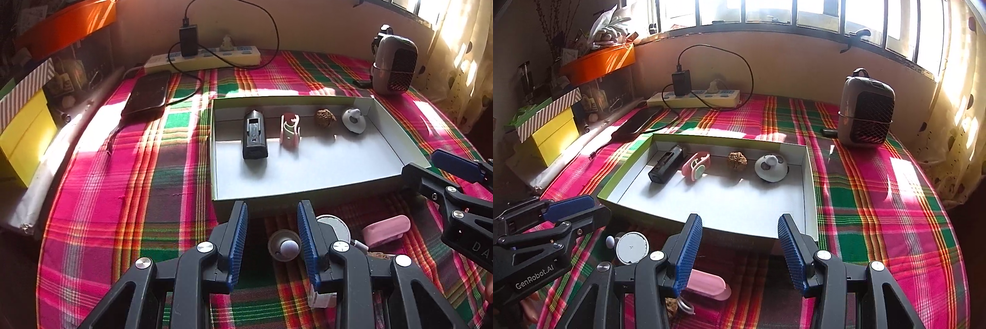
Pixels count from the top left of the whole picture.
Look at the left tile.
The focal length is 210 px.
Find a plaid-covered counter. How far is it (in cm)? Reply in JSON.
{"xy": [136, 194], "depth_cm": 18.1}
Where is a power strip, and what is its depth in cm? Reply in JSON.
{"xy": [204, 58], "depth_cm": 39.0}
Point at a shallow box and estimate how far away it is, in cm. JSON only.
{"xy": [305, 174], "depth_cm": 22.0}
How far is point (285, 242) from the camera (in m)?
0.136
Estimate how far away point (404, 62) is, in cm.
33.8
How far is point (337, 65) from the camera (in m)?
0.497
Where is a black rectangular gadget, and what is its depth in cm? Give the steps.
Location: (254, 135)
Opposite edges: (242, 136), (265, 133)
Apparent size = √((265 − 242)² + (136 − 133)²) = 23 px
True size ≈ 2.5 cm
Depth = focal length × true size / apparent size = 210 × 2.5 / 23 = 22.8 cm
